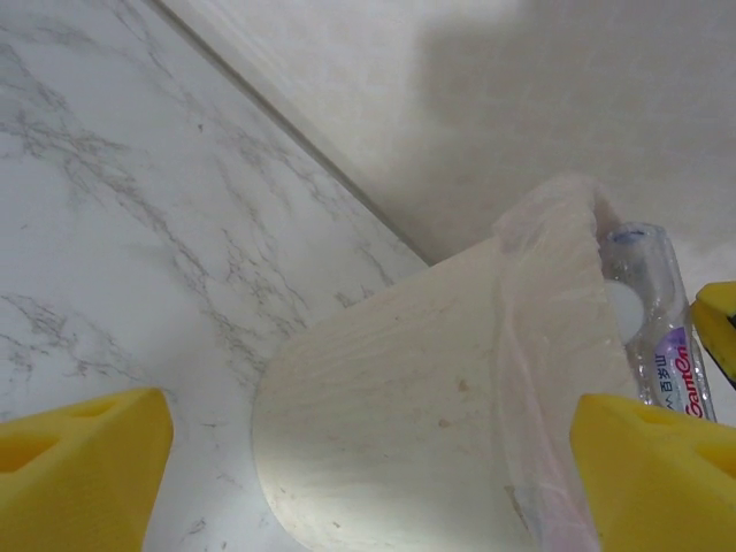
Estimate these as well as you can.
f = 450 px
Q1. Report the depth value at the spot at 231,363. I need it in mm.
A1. 390 mm

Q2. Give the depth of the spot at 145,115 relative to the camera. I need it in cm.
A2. 40.7 cm

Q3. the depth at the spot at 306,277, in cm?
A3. 50.0 cm

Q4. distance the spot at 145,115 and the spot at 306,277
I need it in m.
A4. 0.221 m

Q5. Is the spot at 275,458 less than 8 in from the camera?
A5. no

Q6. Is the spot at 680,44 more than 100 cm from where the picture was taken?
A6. no

